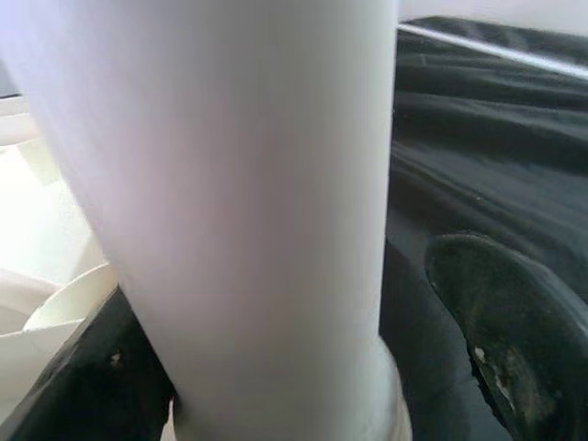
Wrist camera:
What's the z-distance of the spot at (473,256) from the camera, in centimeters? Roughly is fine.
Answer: Somewhere near 8 cm.
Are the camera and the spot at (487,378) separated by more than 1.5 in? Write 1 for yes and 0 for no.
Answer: 1
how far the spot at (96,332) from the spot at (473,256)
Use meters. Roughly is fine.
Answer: Around 0.07 m, point to point.
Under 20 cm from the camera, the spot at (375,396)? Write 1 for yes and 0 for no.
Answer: 1
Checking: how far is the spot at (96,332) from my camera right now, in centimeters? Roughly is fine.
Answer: Roughly 6 cm.
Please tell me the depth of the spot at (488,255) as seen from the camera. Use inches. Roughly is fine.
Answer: Maybe 3 in.
